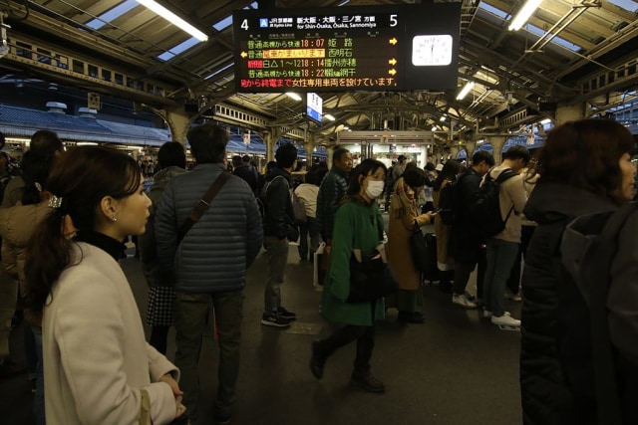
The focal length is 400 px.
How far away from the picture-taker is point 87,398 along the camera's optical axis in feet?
2.92

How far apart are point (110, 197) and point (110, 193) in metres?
0.01

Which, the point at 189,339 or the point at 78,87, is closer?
the point at 189,339

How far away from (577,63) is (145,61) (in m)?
8.08

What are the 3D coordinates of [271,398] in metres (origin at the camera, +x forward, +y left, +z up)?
(2.67, 0.32, -1.26)

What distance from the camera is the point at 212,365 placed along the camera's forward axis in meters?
3.12

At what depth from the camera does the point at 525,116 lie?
12117mm

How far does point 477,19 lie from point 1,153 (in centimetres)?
801

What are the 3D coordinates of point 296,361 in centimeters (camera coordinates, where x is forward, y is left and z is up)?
(318, 18, -120)

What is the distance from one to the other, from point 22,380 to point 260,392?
5.64 feet

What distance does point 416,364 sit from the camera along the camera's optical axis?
3.12 metres

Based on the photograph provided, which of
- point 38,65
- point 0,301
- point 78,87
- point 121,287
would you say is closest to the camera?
point 121,287

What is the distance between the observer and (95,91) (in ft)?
22.7

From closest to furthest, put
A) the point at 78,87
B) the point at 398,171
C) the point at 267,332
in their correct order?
1. the point at 267,332
2. the point at 78,87
3. the point at 398,171

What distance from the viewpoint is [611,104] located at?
7840 millimetres

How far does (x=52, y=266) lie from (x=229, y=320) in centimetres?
149

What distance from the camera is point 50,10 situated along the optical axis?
5.26 meters

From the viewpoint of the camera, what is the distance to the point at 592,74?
24.8ft

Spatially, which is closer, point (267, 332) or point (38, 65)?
point (267, 332)

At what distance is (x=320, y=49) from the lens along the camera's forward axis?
5445 millimetres

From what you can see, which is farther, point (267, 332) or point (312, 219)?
point (312, 219)

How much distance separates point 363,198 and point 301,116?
12.4m

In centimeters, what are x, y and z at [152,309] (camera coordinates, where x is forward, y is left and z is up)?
(242, 102, -59)
